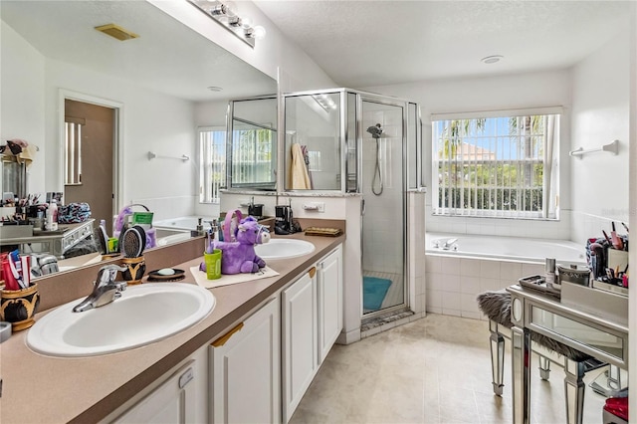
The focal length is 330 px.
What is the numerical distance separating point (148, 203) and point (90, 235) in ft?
1.02

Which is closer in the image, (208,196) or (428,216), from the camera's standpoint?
(208,196)

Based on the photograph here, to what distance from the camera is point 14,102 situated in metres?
0.95

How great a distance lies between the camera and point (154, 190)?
155 centimetres

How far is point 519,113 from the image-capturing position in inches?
149

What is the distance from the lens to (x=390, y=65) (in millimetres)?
3576

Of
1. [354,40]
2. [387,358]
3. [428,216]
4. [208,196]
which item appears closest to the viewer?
[208,196]

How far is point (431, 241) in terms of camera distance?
378 cm

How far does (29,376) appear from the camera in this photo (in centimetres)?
65

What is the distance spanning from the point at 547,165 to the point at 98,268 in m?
4.40

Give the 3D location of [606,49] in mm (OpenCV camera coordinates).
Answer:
(2612, -1475, 2971)

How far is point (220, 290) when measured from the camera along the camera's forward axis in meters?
1.22

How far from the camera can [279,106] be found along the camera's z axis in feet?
8.86

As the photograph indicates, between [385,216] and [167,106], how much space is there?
2.20 metres

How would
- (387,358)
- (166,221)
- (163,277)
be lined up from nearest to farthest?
(163,277)
(166,221)
(387,358)

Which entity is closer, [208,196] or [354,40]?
[208,196]

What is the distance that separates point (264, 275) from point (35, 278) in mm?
757

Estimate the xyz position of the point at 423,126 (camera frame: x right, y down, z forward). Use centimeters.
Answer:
(134, -109, 418)

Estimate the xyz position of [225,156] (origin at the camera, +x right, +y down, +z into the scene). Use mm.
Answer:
(-588, -349, 2070)

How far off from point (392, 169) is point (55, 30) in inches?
104

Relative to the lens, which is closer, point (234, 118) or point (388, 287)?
point (234, 118)

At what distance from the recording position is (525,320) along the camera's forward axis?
4.34ft

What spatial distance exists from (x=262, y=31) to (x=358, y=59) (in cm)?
144
